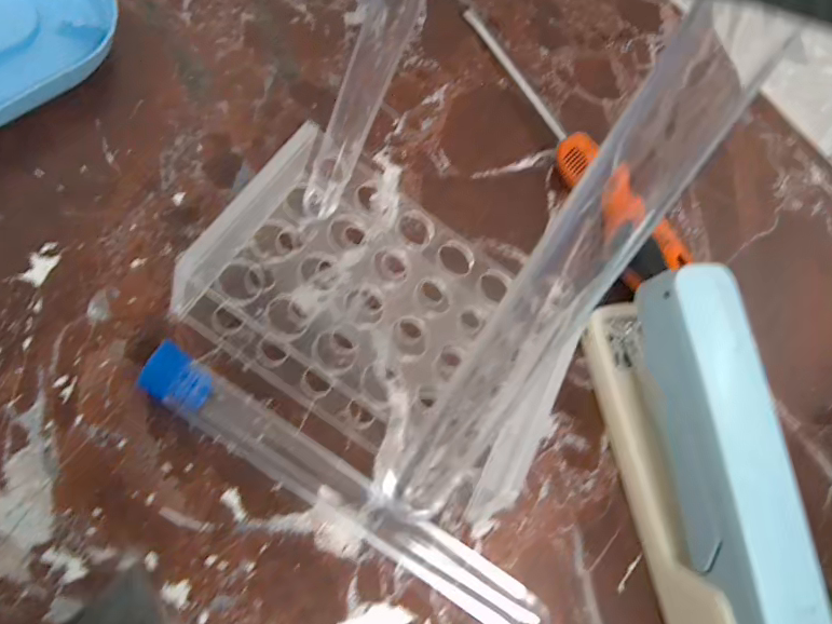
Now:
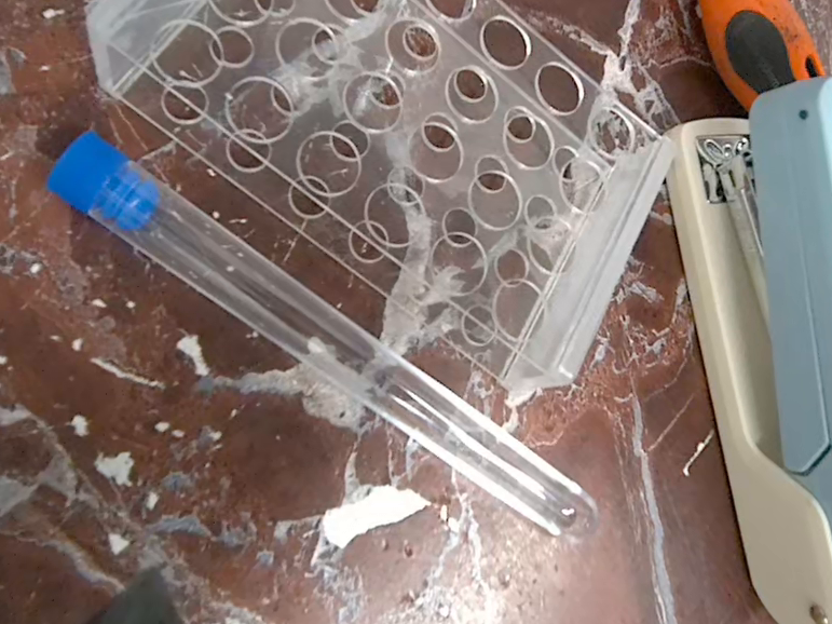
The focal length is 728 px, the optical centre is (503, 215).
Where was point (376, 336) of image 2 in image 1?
[369, 482]
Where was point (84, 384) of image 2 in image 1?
[154, 529]
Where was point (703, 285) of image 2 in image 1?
[619, 434]
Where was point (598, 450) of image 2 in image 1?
[548, 572]
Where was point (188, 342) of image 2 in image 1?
[230, 494]
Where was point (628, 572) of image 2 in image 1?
out of view
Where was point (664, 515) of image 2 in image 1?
out of view
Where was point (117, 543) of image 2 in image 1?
out of view
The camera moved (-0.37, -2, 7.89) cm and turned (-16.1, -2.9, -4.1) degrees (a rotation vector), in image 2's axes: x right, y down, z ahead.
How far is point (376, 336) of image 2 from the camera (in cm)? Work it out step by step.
Same point in image 1: (369, 482)
Lens distortion: small, but non-square pixels can throw off triangulation
Depth by eye ≈ 19.7 cm
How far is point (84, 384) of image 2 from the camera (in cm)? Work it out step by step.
Same point in image 1: (154, 529)
Lens distortion: small, but non-square pixels can throw off triangulation
Depth by eye ≈ 16.8 cm
